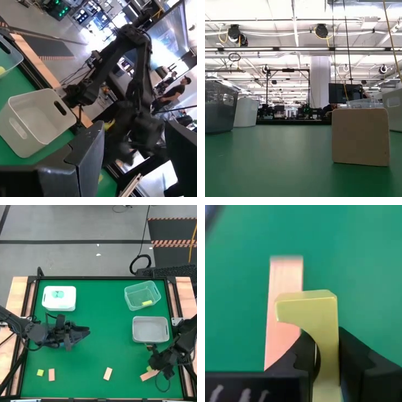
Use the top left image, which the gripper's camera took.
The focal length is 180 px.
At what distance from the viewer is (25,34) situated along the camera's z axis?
2.846m

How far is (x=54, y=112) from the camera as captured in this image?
1.930ft

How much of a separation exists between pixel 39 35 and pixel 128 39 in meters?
2.977

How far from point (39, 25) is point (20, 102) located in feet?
11.141

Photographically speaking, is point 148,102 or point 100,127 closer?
point 100,127

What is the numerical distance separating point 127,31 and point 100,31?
14.425 ft

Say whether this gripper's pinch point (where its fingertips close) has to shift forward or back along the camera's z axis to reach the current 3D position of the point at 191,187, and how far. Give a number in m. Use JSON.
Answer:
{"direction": "back", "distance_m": 0.037}

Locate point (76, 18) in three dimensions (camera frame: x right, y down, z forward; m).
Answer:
(-0.595, -2.187, 4.955)

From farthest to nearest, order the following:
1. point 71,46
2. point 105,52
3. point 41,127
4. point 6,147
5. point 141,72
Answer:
point 71,46 → point 105,52 → point 41,127 → point 141,72 → point 6,147

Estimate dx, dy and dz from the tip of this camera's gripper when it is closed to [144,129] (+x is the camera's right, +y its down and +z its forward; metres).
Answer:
(0.087, 0.054, 0.303)

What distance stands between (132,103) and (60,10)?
15.087 ft

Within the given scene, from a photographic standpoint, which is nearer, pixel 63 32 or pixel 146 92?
pixel 146 92

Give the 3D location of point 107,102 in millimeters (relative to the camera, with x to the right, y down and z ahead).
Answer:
(194, 80, 3437)

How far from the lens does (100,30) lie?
4676mm

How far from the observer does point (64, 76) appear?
9.637 feet

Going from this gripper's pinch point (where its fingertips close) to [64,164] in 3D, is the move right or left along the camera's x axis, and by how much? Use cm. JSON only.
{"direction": "left", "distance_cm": 3.3}

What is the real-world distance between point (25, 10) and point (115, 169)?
3.626 metres

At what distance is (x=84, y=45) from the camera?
501.0cm

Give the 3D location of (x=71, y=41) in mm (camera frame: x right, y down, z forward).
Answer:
(-646, -1393, 4412)

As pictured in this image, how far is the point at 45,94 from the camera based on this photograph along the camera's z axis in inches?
22.53

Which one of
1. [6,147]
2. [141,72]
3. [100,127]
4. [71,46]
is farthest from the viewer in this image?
[71,46]

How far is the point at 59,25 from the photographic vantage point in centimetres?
444.8

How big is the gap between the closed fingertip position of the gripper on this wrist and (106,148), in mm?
368

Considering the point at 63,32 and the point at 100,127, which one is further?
the point at 63,32

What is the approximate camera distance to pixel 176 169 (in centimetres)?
8.3

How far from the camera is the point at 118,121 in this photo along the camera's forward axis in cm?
45.8

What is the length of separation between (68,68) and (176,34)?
2418mm
